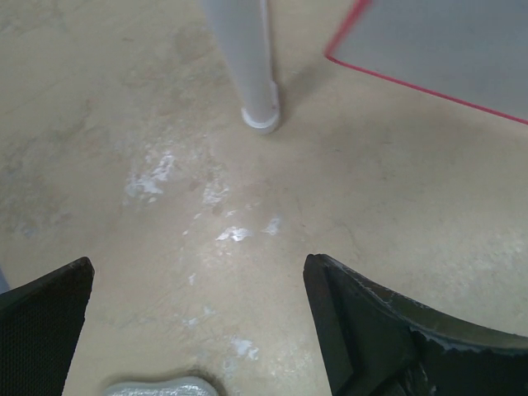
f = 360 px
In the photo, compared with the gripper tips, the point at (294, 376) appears lower.
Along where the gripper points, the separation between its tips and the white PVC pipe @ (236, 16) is 9.4 centimetres.
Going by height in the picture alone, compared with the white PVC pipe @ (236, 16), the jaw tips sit lower.
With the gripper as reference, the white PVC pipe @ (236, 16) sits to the right.
